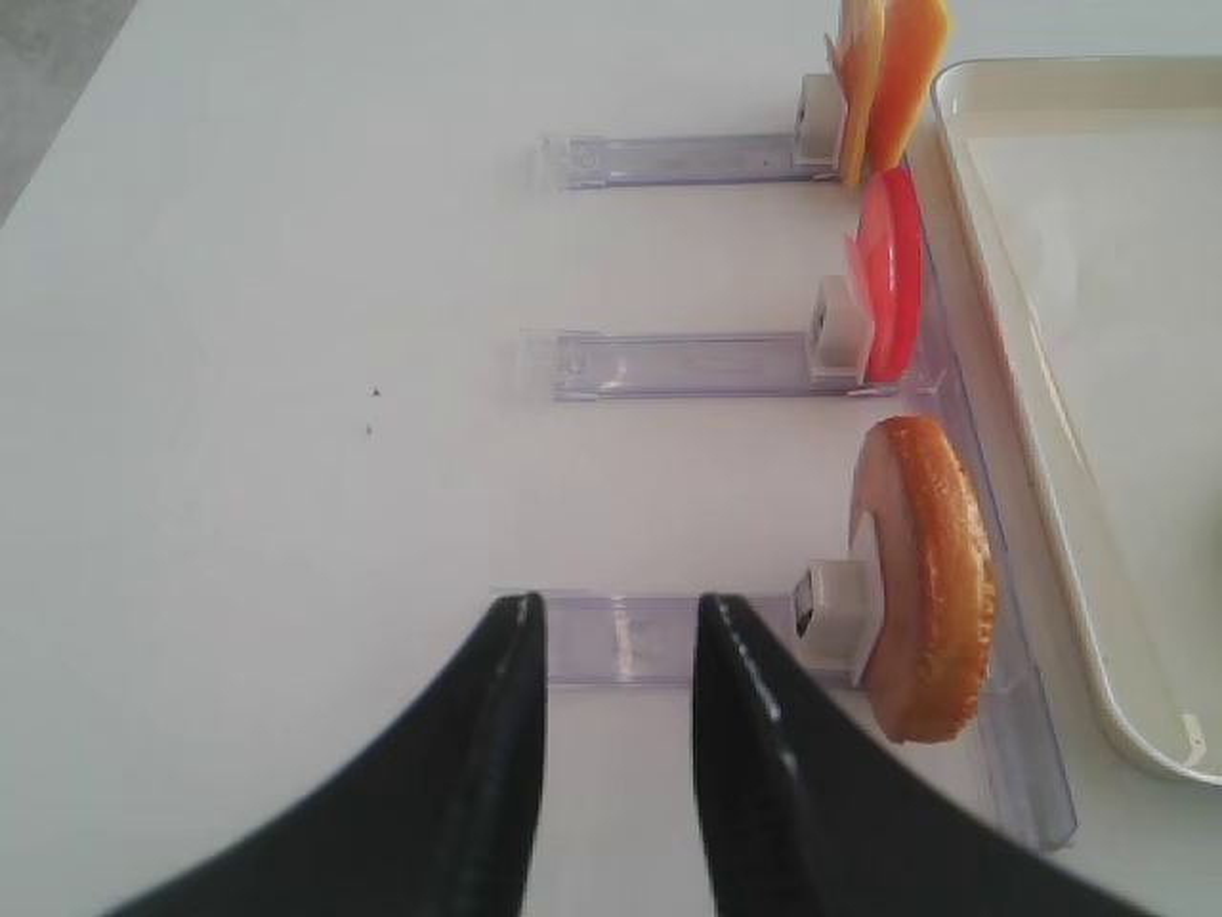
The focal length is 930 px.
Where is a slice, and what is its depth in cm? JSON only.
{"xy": [927, 663], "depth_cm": 24.0}
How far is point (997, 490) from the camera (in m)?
0.358
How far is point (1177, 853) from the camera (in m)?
0.283
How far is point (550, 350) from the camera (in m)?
0.411
